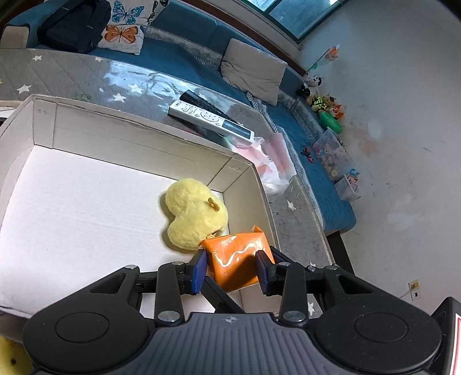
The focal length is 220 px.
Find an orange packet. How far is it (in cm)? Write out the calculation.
Location: (238, 260)
Endpoints: (230, 234), (247, 286)
Span in the image = √((247 - 230)² + (286 - 234)²) = 55 px
True span ≈ 4.0 cm
Depth = focal length × true span / span in the image = 220 × 4.0 / 55 = 16.0 cm
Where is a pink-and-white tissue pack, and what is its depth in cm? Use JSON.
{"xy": [271, 164], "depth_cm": 32.6}
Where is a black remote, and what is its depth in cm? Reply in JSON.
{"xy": [202, 102], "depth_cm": 38.6}
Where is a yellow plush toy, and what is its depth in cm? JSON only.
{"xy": [193, 215], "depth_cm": 20.0}
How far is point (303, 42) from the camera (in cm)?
210.6
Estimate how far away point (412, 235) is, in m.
1.234
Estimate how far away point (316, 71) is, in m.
1.981
